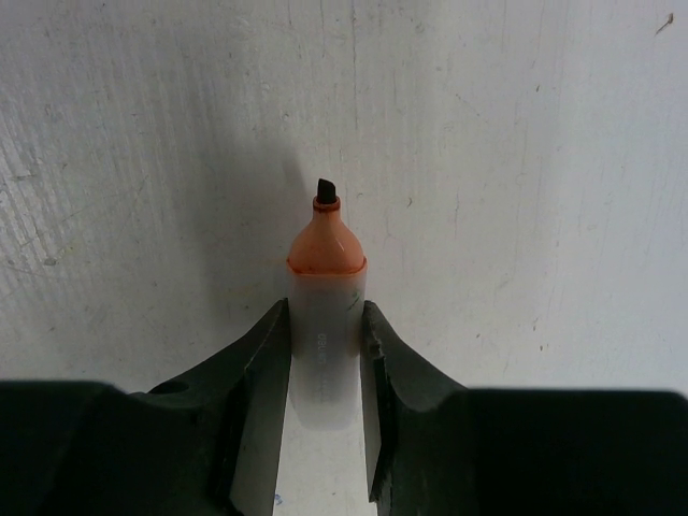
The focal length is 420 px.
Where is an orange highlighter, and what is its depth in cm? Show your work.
Location: (326, 262)
Opposite edges: (289, 304), (362, 304)
Size in pixels = 362 - 289 = 73 px
Actual size ≈ 2.3 cm
Distance = focal length × actual size / size in pixels = 420 × 2.3 / 73 = 13.2 cm
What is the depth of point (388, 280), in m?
0.165
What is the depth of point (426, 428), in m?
0.046
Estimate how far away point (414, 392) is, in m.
0.073
